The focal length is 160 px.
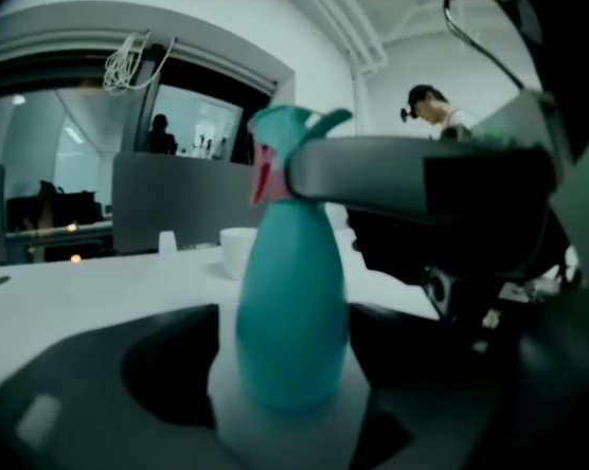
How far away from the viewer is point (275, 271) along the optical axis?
0.069 metres

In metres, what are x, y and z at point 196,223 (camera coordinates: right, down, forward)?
(-0.261, -0.028, 0.382)

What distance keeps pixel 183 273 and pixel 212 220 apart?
7.66 inches

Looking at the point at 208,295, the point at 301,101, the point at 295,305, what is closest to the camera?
the point at 295,305

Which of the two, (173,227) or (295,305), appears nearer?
(295,305)

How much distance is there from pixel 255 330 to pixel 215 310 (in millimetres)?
28

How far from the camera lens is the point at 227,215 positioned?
0.441 m

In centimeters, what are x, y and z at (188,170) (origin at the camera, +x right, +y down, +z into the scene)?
(-27.0, -16.3, 34.0)

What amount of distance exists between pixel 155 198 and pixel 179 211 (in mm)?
68

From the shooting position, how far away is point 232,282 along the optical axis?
9.95 inches

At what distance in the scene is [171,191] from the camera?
0.321 metres

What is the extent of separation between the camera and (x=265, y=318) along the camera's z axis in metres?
0.066

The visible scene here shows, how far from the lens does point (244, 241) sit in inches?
9.10

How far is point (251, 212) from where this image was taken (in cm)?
49.8

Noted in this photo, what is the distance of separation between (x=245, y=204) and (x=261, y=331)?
455mm

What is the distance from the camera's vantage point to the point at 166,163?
0.983 ft

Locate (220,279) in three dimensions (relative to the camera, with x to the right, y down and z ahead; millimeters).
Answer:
(-125, 78, 254)

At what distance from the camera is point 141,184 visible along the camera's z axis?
268mm

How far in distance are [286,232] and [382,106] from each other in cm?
254.7

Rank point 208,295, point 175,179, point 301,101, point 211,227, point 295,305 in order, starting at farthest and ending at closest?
point 301,101
point 211,227
point 175,179
point 208,295
point 295,305

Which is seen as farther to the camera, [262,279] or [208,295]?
[208,295]

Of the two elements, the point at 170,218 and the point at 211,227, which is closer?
the point at 170,218

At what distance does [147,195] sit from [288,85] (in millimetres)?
1054
